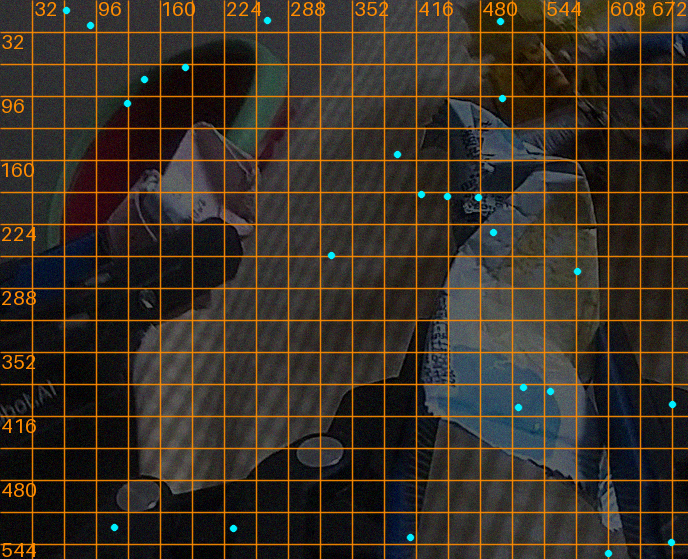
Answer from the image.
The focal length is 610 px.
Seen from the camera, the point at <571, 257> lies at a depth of 10.9 centimetres.
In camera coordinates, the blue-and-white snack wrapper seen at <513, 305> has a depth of 10.3 centimetres.
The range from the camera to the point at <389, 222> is 31.0 centimetres.
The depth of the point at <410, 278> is 28.6 centimetres.
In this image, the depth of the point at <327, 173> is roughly 35.6 centimetres.
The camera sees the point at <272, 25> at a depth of 65.2 centimetres.
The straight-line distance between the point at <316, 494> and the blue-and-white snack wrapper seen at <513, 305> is 4.9 centimetres.
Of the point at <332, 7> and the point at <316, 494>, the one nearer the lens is the point at <316, 494>.
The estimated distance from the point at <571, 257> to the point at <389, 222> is 20.3 centimetres.
